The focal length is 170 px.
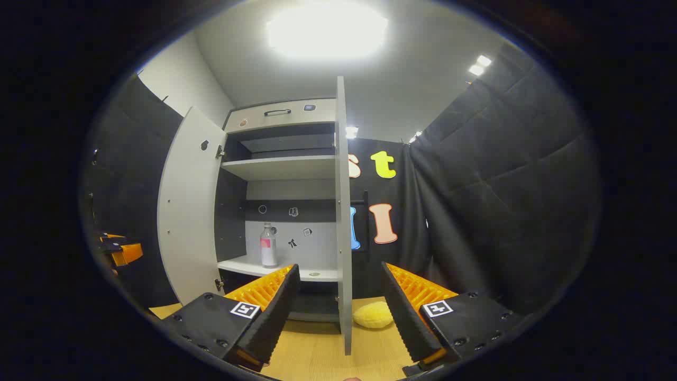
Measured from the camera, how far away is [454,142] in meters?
0.822

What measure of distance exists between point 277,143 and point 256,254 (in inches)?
26.88

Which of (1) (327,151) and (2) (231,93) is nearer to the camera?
(1) (327,151)

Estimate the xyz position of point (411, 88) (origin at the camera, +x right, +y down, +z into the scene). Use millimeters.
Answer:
(960, -1543, 1621)

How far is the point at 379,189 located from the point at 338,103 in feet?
3.154

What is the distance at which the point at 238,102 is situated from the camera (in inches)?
81.50

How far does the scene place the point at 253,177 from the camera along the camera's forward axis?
82.1 cm

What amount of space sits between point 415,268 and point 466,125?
111.0 centimetres

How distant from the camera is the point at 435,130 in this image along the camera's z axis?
100.7 centimetres

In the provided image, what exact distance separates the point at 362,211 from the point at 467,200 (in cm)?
69.5

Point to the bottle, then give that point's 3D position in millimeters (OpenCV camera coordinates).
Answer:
(267,244), at (-285, 236, 620)

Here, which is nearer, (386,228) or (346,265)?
(346,265)

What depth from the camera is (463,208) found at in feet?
2.499

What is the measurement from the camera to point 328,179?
35.12 inches

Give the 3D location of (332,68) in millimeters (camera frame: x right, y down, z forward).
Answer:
(-65, -1824, 1594)

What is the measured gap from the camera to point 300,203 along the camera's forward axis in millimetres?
859

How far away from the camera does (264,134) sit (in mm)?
694

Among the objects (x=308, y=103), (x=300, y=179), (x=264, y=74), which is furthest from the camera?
(x=264, y=74)
